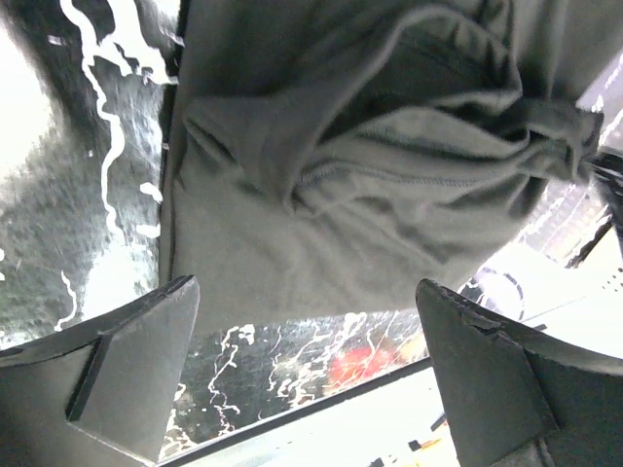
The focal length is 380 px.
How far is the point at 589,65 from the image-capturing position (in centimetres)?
20.6

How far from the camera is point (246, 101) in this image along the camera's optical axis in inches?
5.45

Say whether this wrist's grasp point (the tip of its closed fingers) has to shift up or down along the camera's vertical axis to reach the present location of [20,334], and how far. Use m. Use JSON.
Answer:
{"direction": "down", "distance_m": 0.029}

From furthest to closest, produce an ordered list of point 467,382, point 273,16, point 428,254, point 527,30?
point 428,254
point 527,30
point 273,16
point 467,382

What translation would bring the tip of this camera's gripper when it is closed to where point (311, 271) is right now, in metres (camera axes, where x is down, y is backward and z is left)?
(0.001, -0.072, -0.001)

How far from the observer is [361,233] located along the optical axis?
0.702ft

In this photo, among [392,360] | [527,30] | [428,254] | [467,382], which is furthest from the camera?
[392,360]

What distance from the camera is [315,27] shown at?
0.458 ft

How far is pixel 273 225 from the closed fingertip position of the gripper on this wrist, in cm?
4.4

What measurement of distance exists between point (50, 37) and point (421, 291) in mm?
147

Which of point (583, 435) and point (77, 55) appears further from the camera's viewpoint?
point (77, 55)

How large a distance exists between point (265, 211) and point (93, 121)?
74 mm

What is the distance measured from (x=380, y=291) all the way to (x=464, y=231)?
2.60 inches

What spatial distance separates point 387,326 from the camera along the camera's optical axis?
0.37 metres

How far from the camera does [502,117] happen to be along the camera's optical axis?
0.549ft

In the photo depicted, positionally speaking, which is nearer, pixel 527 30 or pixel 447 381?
pixel 447 381

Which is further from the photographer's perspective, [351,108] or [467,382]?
[351,108]

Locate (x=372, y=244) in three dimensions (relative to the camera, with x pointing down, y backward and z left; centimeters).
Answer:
(0.4, -22.2, -3.5)

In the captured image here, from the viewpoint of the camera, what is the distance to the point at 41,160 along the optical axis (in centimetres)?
13.3

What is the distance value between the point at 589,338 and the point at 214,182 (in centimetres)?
93.3

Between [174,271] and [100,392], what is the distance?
0.385ft

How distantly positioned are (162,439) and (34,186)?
0.10 m

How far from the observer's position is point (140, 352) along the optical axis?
97mm

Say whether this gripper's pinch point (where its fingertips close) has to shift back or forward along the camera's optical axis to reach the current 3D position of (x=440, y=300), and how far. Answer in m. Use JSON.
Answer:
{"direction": "back", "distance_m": 0.026}

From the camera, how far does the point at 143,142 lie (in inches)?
5.66

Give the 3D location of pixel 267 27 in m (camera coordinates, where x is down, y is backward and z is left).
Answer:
(-0.074, -0.132, 0.016)

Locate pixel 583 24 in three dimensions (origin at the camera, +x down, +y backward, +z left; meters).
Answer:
(-0.109, -0.192, -0.139)
